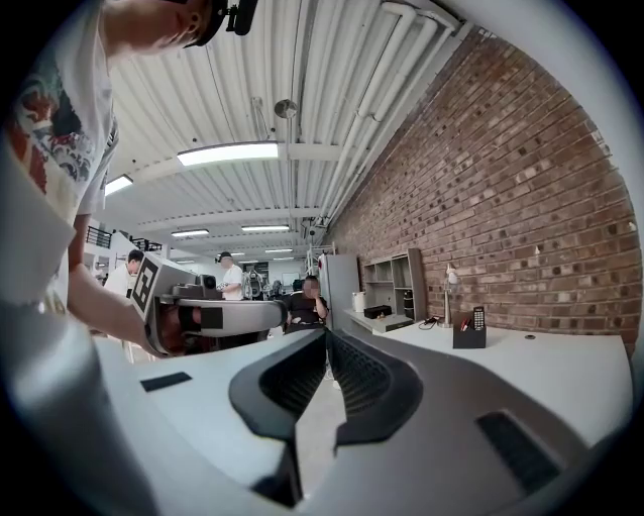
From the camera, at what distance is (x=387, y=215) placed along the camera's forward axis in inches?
64.02

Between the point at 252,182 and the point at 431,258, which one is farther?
the point at 252,182

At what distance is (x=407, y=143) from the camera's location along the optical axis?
1125 millimetres

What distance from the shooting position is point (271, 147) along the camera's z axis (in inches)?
53.81

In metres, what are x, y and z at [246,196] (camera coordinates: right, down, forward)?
(-1.558, -1.272, 2.870)

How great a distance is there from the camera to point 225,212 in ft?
10.85

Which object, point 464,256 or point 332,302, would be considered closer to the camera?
point 464,256

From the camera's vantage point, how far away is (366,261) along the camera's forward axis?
7.220 ft

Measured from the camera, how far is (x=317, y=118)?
1416 mm

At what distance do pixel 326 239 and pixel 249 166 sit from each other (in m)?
2.92

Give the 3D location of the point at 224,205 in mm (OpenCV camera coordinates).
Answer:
(-2230, -1197, 3076)

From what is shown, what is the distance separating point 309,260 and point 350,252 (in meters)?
1.18

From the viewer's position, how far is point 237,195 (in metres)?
2.79

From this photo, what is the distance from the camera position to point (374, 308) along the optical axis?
146.8 centimetres

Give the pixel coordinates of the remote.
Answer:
(477, 318)

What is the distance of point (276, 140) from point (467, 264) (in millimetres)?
1971

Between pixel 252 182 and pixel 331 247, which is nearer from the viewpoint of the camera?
pixel 252 182

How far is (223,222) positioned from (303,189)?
2.20 m
